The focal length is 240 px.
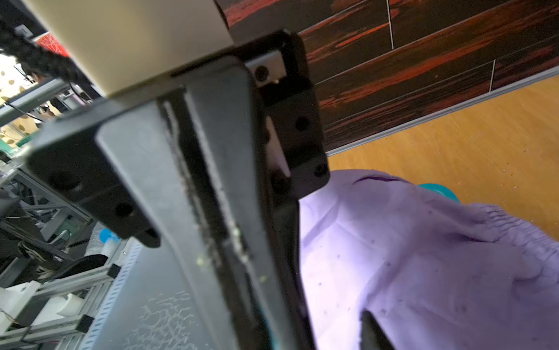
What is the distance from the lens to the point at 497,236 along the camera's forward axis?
0.192 m

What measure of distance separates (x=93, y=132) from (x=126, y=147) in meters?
0.019

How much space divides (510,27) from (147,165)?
2.488 ft

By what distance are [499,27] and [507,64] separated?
95 mm

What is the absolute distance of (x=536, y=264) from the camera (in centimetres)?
16.6

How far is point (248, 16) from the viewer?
53.3cm

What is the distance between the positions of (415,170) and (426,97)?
0.246 meters

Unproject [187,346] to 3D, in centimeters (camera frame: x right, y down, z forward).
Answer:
(-16.2, 28.9, 44.2)

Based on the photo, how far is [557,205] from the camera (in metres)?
0.314

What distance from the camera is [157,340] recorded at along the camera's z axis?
482mm

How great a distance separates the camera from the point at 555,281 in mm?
154

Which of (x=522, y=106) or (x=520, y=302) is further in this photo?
(x=522, y=106)

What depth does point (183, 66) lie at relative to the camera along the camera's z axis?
0.099 m

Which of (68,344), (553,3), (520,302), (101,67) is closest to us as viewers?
(101,67)

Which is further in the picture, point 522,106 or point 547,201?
point 522,106

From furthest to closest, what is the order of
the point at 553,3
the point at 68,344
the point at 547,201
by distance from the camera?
the point at 68,344, the point at 553,3, the point at 547,201

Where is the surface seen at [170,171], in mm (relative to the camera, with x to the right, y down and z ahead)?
(-27, -1, 64)

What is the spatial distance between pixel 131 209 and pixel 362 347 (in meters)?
0.098

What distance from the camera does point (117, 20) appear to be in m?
0.084

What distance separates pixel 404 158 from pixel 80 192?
1.792ft

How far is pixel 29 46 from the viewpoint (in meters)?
0.104

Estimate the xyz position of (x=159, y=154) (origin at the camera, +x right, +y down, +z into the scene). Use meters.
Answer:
(-0.031, -0.005, 0.067)

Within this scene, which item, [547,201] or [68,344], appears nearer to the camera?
[547,201]
